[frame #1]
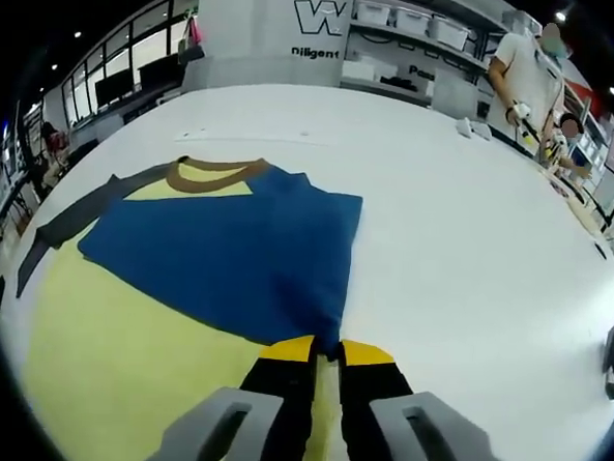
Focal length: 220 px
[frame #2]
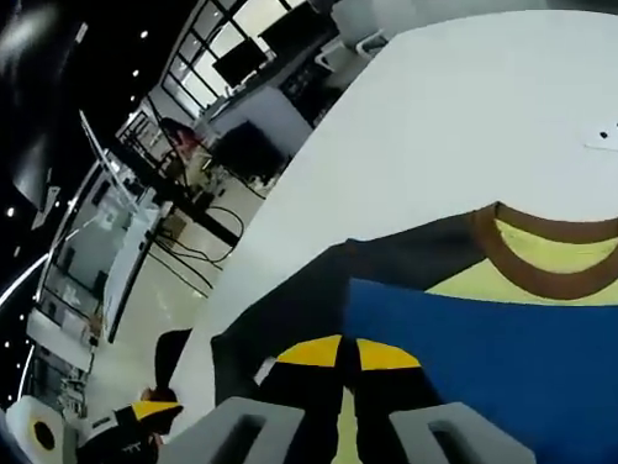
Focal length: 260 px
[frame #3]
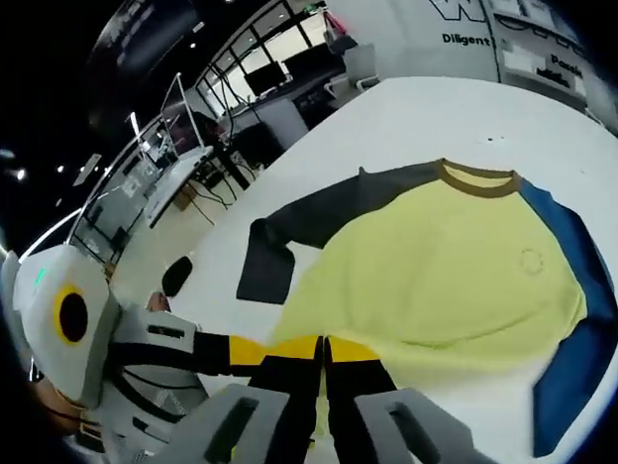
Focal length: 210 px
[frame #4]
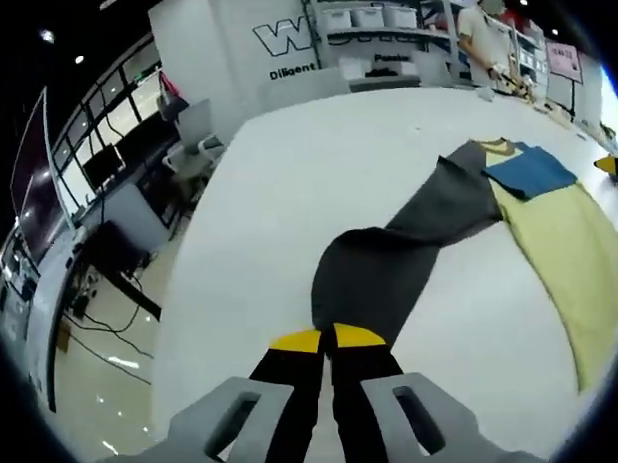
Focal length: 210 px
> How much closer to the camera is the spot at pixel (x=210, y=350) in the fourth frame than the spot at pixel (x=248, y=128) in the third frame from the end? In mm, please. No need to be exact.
1944 millimetres
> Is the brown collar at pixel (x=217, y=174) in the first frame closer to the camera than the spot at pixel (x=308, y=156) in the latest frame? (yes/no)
Yes
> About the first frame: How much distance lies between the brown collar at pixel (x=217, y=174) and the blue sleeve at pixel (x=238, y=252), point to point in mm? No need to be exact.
125 millimetres
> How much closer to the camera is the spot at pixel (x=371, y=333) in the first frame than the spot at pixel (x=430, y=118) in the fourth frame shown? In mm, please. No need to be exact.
303 millimetres
